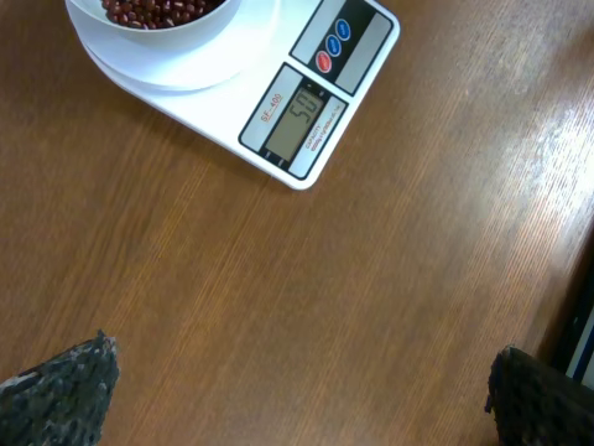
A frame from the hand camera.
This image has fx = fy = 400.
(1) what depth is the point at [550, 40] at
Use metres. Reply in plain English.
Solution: In camera coordinates, the point at [550, 40] has a depth of 0.322 m.
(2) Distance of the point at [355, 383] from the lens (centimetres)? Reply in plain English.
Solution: The estimated depth of the point at [355, 383] from the camera is 29.6 cm.
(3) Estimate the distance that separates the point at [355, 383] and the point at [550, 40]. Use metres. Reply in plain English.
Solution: Measured point to point, the point at [355, 383] and the point at [550, 40] are 0.318 m apart.
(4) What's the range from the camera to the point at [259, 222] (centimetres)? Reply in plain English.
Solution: The point at [259, 222] appears at a camera distance of 30.1 cm.
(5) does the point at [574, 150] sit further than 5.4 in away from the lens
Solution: yes
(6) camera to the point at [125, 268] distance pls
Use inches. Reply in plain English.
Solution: The z-distance from the camera to the point at [125, 268] is 11.6 in.
